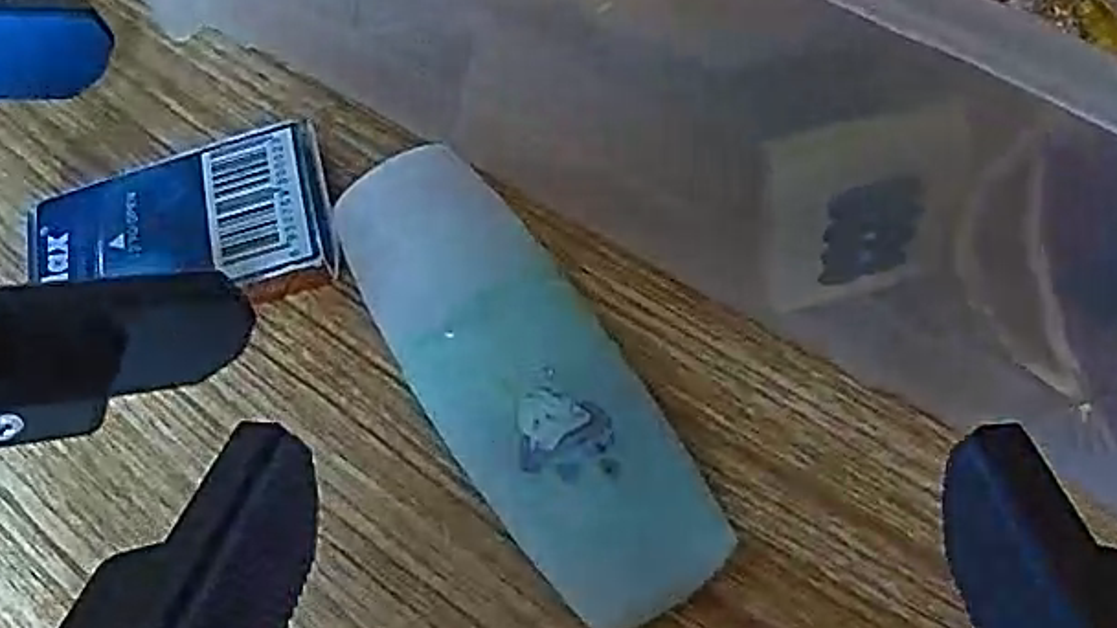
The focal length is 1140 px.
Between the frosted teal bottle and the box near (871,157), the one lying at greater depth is the frosted teal bottle.
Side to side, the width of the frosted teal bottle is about 2.4 centimeters.
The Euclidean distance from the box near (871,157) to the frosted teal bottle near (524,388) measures 5.2 centimeters.
